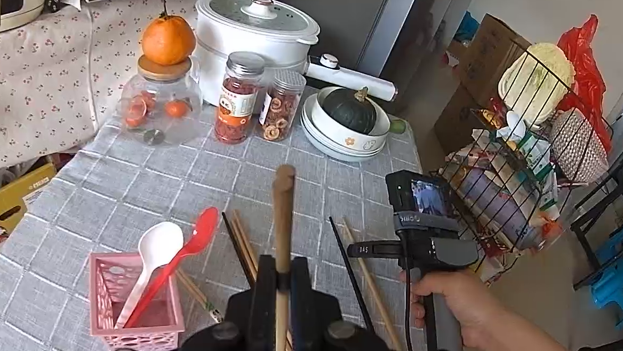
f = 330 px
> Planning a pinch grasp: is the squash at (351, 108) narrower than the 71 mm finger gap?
No
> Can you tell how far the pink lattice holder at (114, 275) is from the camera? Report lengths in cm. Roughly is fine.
27 cm
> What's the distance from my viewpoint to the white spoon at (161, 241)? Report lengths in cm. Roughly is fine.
25 cm
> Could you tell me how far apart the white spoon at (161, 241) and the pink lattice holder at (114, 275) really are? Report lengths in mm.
75 mm
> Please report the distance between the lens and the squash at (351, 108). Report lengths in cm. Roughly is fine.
54 cm
